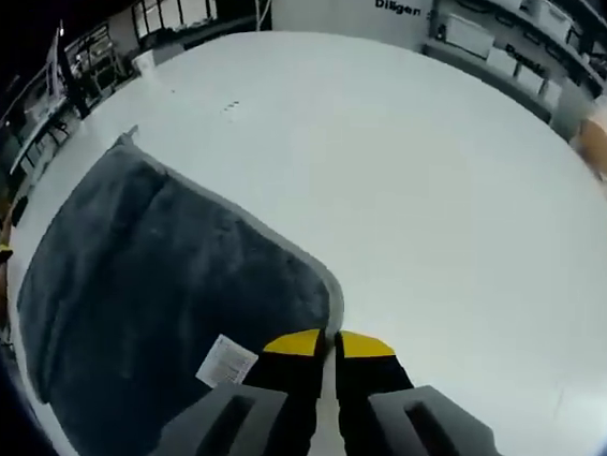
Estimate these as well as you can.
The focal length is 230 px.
Prompt: From the camera's point of view, which is nearer: the spot at pixel (223, 195) or the spot at pixel (363, 284)?
Response: the spot at pixel (363, 284)

Prompt: From the camera's point of view, which is nearer: the spot at pixel (370, 41) or the spot at pixel (184, 163)?
Response: the spot at pixel (184, 163)

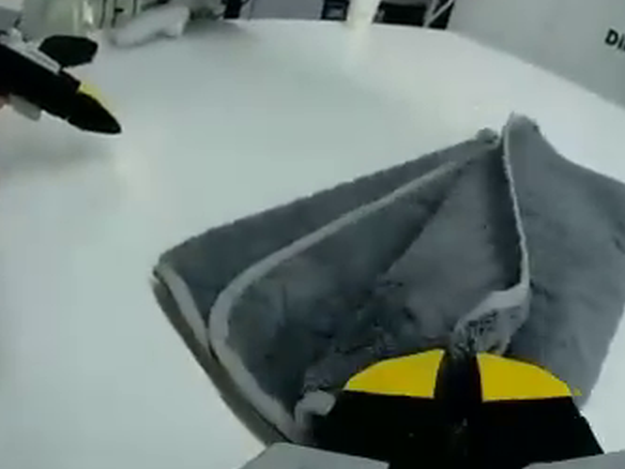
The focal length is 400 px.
Prompt: From the camera's point of view, which is nearer: the spot at pixel (509, 102) or the spot at pixel (226, 297)?
Response: the spot at pixel (226, 297)

Prompt: From the camera's point of view, which is nearer: the spot at pixel (141, 104) or the spot at pixel (117, 151)?
Response: the spot at pixel (117, 151)

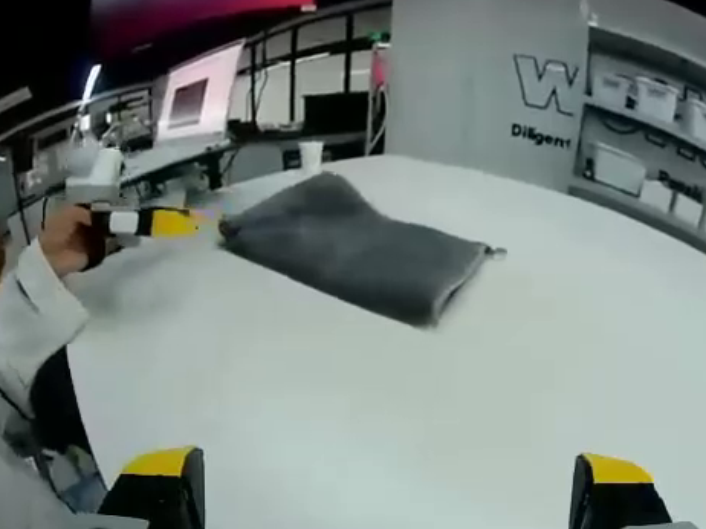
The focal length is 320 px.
Prompt: From the camera's point of view, which is nearer: the spot at pixel (164, 249) or the spot at pixel (508, 444)?
Response: the spot at pixel (508, 444)

Prompt: From the camera's point of view, which is nearer: the spot at pixel (135, 162) or the spot at pixel (184, 265)?
Response: the spot at pixel (184, 265)

